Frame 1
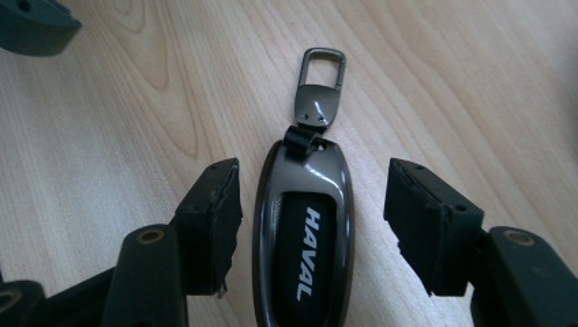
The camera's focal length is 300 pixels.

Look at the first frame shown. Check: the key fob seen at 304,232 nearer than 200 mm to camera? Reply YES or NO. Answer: YES
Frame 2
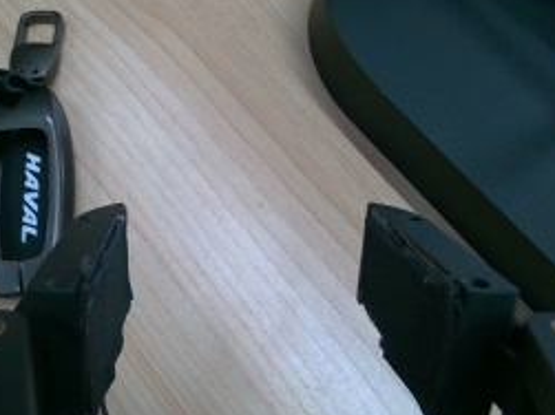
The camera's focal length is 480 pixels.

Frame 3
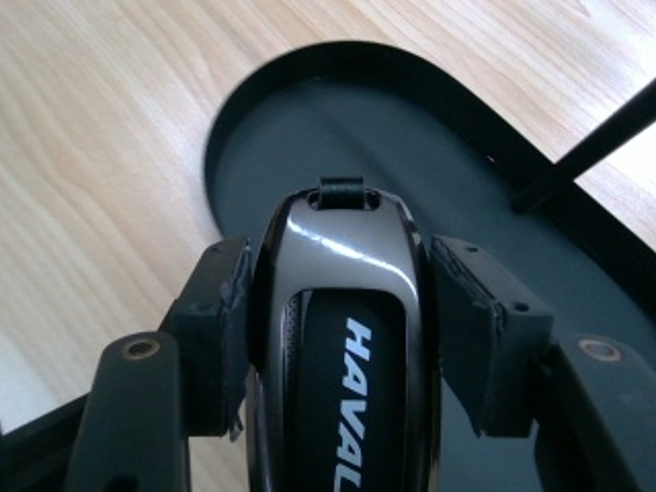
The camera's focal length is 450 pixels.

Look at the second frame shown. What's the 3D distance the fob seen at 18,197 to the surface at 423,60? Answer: Estimated: 201 mm.
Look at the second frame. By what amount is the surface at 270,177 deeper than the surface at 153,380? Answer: The surface at 270,177 sits 39 mm further back.
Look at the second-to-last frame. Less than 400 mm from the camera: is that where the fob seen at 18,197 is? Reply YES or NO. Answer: YES
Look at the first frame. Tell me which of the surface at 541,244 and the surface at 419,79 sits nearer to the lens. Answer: The nearer one is the surface at 541,244.
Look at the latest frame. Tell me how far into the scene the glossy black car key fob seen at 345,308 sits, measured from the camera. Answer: I'd say 88 mm.
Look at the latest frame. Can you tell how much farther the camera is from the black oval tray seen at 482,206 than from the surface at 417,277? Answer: Roughly 165 mm farther from the camera.
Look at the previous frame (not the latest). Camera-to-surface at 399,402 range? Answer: The camera is 190 mm from the surface at 399,402.
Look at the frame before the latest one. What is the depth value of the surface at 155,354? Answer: That's 178 mm.
